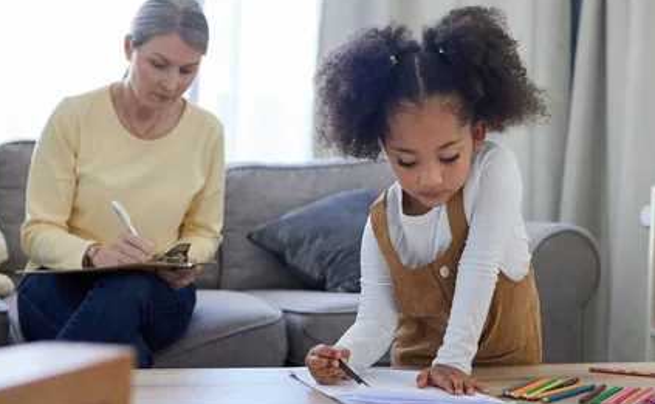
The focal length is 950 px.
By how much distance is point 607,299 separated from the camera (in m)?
3.31

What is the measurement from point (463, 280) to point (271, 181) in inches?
56.7

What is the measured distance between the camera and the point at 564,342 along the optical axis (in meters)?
2.39

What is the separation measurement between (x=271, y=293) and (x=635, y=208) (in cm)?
133

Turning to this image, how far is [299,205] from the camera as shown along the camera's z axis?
110 inches

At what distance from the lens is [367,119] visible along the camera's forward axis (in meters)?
1.50

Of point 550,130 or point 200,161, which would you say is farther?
point 550,130

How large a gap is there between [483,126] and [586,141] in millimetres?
1976

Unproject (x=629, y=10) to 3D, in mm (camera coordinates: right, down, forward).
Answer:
(1050, -668, 3258)

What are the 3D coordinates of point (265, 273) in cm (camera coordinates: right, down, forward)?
(-18, 20, 271)

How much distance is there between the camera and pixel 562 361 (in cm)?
239

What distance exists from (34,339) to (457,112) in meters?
1.05

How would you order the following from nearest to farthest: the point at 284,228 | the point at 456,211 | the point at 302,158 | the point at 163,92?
the point at 456,211, the point at 163,92, the point at 284,228, the point at 302,158

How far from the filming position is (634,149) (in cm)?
311

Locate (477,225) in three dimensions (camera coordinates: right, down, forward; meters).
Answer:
(0.23, 0.04, 1.47)

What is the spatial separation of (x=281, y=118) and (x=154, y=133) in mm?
1058

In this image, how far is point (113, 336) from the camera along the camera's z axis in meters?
1.78

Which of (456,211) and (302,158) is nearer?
(456,211)

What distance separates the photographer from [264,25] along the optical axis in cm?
311

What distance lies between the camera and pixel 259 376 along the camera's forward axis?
1338mm

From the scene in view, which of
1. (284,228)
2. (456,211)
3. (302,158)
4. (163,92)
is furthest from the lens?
(302,158)

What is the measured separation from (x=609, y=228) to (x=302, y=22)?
1.27 metres

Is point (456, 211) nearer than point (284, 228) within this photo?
Yes
